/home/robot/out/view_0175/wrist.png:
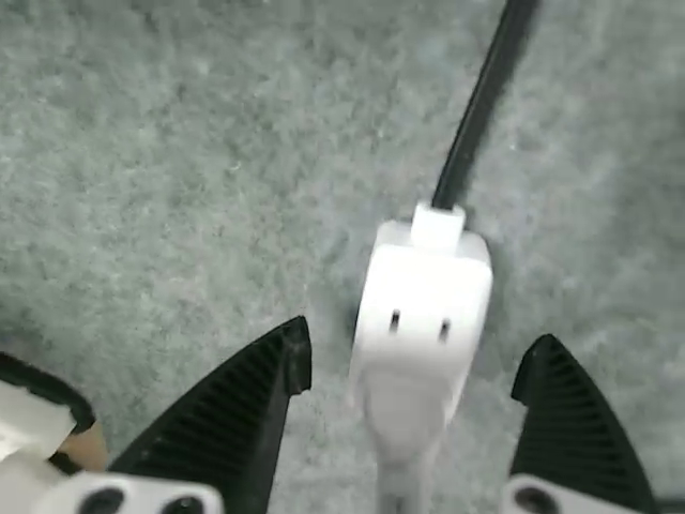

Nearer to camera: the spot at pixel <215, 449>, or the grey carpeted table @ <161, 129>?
the spot at pixel <215, 449>

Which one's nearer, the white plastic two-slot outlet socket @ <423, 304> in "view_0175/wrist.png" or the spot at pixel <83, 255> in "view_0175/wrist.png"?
the white plastic two-slot outlet socket @ <423, 304> in "view_0175/wrist.png"

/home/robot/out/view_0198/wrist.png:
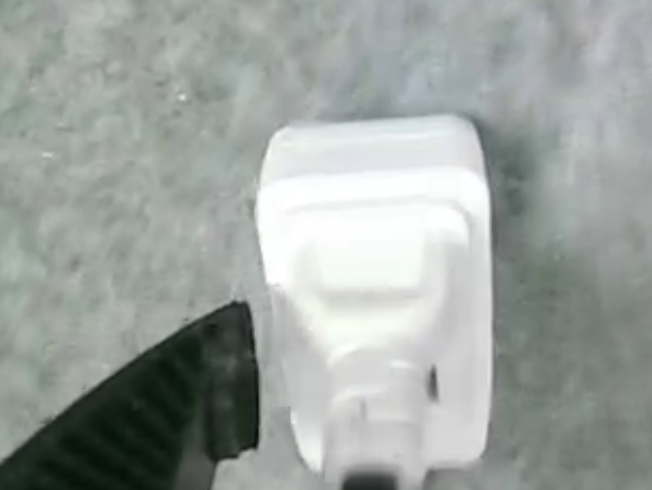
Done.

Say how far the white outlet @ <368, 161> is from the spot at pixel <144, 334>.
about 58 millimeters

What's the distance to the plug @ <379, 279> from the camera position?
about 125 millimeters

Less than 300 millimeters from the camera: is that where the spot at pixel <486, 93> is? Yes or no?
yes

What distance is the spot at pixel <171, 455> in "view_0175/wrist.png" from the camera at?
about 82 millimeters

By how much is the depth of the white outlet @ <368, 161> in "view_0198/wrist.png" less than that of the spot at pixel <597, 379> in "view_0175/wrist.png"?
26 millimeters

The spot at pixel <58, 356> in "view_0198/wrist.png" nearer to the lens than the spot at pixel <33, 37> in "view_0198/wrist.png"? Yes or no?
no

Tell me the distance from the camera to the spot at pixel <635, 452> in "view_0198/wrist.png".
about 176 millimeters

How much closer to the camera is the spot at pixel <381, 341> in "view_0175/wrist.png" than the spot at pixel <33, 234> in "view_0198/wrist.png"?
25 millimeters

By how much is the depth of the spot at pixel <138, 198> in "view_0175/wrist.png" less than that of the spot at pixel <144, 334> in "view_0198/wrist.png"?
28 millimeters

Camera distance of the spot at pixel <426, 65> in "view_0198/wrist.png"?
about 142 millimeters

